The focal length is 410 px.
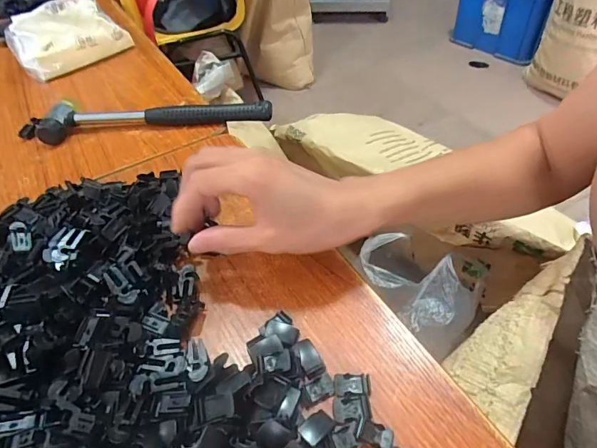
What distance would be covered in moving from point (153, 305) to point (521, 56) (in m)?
1.909

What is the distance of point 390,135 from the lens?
37.00 inches

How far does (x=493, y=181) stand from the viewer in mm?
306

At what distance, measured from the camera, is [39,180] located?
39.3 centimetres

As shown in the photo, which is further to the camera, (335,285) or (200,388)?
(335,285)

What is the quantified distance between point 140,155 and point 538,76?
1.585 m

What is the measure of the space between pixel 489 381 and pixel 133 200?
11.78 inches

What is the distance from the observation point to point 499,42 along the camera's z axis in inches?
67.71

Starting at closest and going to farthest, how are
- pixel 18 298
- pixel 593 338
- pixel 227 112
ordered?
pixel 18 298, pixel 593 338, pixel 227 112

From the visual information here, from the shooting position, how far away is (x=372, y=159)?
83.3cm

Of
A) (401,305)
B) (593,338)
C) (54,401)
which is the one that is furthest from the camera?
(401,305)

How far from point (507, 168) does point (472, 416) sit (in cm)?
18.6

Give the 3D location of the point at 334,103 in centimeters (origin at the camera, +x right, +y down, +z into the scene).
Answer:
(15.4, -51.8, 172.3)

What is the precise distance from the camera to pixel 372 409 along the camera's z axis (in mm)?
228

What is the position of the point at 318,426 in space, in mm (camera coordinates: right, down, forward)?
(12, 114, 233)

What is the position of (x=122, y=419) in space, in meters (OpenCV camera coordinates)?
(-0.092, 0.102, 0.219)

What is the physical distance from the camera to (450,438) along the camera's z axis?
21.6 cm

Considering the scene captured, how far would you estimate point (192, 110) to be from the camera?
42.4cm

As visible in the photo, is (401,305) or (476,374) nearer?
(476,374)

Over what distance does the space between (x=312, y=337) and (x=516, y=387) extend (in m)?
0.157

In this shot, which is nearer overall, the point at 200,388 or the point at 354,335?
the point at 200,388

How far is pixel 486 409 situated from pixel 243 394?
0.182m

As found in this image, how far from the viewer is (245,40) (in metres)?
1.408
